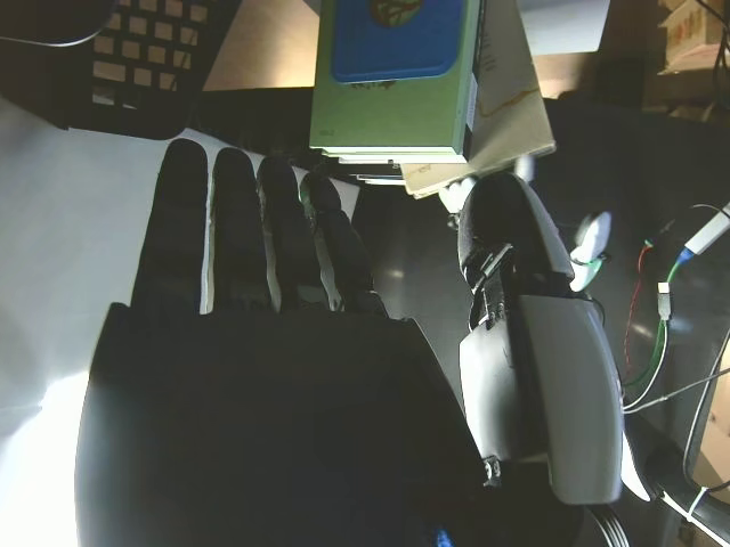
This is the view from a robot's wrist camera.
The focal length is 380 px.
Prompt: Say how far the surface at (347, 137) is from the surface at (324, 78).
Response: 85 millimeters.

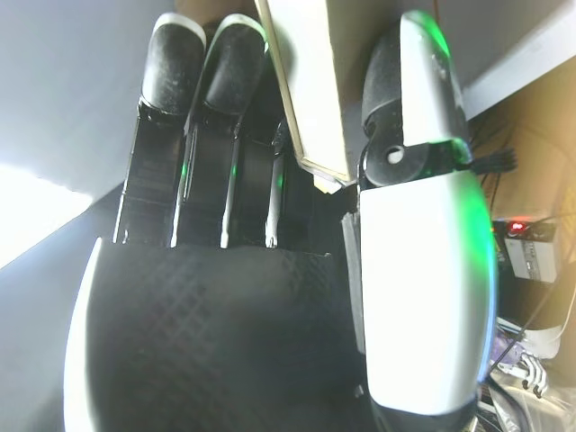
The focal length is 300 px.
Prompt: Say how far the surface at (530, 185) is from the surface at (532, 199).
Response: 41 millimeters.

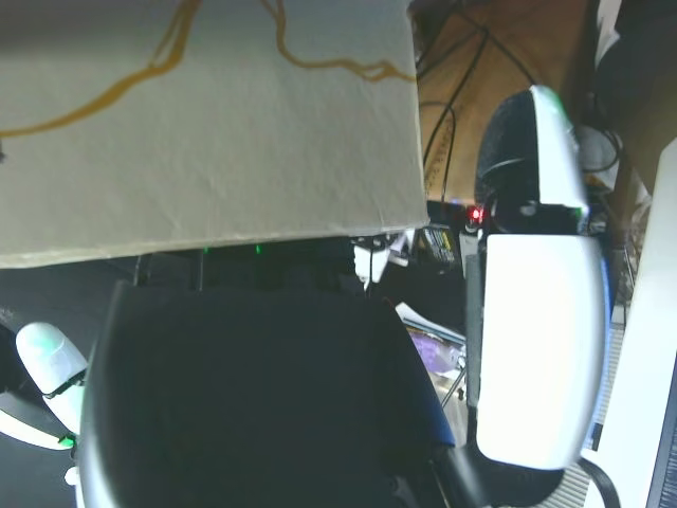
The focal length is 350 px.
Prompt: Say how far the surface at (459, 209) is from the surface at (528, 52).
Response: 286 millimeters.

